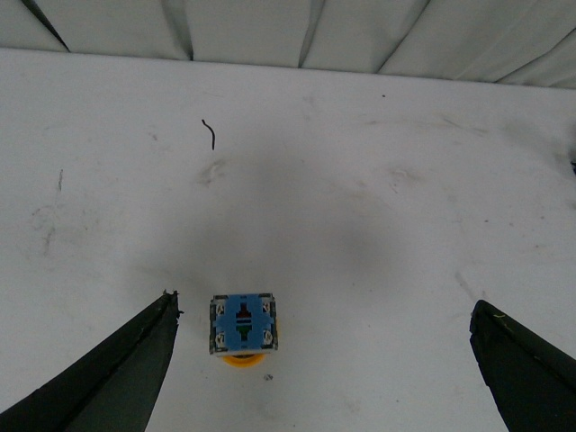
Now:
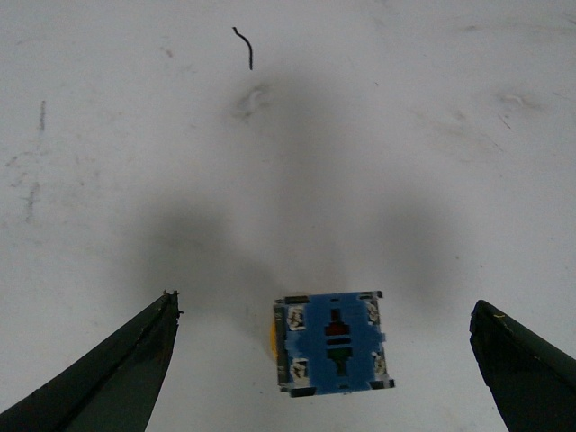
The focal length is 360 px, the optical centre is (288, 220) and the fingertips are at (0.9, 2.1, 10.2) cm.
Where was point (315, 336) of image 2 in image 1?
[230, 318]
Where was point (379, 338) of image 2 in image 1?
[268, 321]
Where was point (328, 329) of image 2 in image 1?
[238, 314]
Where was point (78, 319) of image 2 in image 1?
[77, 325]
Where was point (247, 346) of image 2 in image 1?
[198, 345]
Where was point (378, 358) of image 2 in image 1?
[268, 333]
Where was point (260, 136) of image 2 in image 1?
[217, 196]
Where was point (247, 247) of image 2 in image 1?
[202, 275]
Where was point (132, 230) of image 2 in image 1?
[120, 262]
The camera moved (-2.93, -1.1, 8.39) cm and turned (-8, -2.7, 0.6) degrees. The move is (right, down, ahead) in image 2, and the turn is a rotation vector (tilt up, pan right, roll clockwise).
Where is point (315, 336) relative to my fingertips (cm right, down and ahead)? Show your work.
Same point in image 1: (230, 318)
Lens distortion: small
With the camera's turn undone = (230, 318) rotated by (8, 2.7, -0.6) degrees = (249, 266)
Shift in y = 266 - 336 = -70 px
Pixels from centre = 266 - 220 = 46 px
Depth = (focal length * move down - pixels from centre * move ahead) / shift = (360 * (-1.1) - 46 * 8.39) / (-70) = (-396 - 385.94) / (-70) = -781.94 / (-70) = 11.2 cm
Right of the camera = (x - centre x) * depth / focal length = (315 - 288) * 11.2 / 360 = 0.8 cm
Down from the camera = (y - centre y) * depth / focal length = (336 - 220) * 11.2 / 360 = 3.6 cm
From the fingertips = (right, down, depth) - fingertips = (0.8, 3.6, 11.2) - (0.9, 2.1, 10.2) = (-0.1, 1.5, 1.0) cm
Between the fingers? maybe
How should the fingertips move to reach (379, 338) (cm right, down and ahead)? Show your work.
Same point in image 1: (268, 321)
Lens distortion: small
With the camera's turn undone = (268, 321) rotated by (8, 2.7, -0.6) degrees = (286, 268)
Shift in x = 286 - 379 = -93 px
Pixels from centre = 286 - 288 = -2 px
Depth = (focal length * move right - pixels from centre * move ahead) / shift = (360 * (-2.93) - (-2) * 8.39) / (-93) = (-1054.8 - (-16.78)) / (-93) = -1038.02 / (-93) = 11.2 cm
Right of the camera = (x - centre x) * depth / focal length = (379 - 288) * 11.2 / 360 = 2.8 cm
Down from the camera = (y - centre y) * depth / focal length = (338 - 220) * 11.2 / 360 = 3.7 cm
From the fingertips = (right, down, depth) - fingertips = (2.8, 3.7, 11.2) - (0.9, 2.1, 10.2) = (1.9, 1.6, 1.0) cm
Between the fingers? maybe
